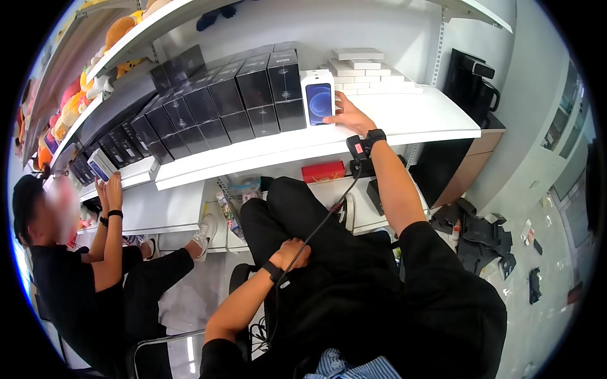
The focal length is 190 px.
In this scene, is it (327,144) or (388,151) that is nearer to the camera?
(388,151)

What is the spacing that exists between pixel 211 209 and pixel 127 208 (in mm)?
582

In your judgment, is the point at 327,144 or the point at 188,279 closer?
the point at 327,144

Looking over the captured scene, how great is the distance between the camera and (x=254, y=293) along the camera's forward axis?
36.6 centimetres

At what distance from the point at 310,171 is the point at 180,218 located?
2.559 feet

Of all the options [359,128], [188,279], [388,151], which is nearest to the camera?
[388,151]

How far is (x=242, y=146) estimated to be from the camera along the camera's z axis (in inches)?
20.15

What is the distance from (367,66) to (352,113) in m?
0.28

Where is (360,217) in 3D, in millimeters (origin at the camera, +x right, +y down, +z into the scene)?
(316, 165, 1059)

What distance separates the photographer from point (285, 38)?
0.91 meters

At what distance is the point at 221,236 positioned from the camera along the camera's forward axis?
3.456ft

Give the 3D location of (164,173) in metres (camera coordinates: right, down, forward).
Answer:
(-0.457, -0.048, 0.509)

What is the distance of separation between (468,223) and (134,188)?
7.421 feet

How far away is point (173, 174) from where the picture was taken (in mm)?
490

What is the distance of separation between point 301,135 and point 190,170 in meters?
0.33

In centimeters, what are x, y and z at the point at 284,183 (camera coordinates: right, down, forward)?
(-6.8, -1.5, 65.0)

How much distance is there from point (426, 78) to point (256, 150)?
35.90 inches

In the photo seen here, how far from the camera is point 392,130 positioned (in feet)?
1.90

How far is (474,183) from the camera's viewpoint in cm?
109.7

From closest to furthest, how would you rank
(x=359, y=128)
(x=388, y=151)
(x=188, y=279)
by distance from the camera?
(x=388, y=151)
(x=359, y=128)
(x=188, y=279)

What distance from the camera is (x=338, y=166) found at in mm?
1137

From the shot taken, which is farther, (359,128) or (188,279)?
(188,279)

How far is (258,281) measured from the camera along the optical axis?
1.247ft
